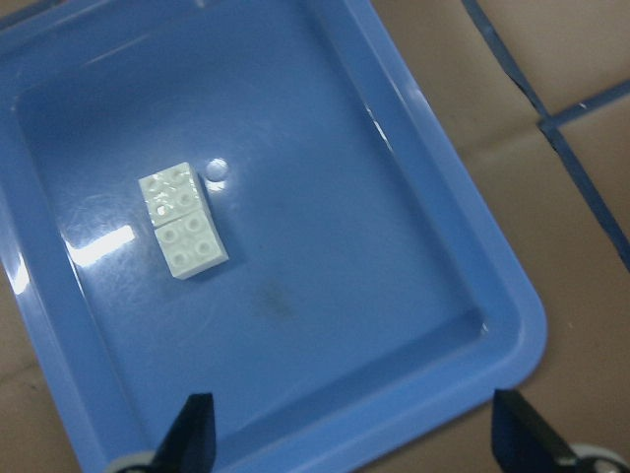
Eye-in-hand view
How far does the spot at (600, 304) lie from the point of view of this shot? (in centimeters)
27.8
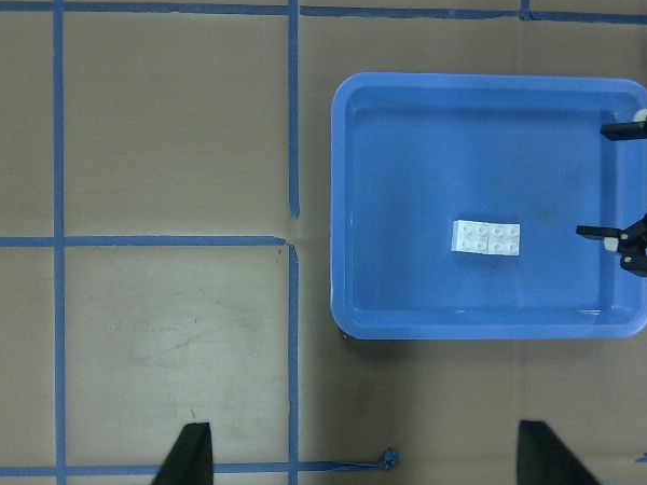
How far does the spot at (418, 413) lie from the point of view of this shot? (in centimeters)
53.2
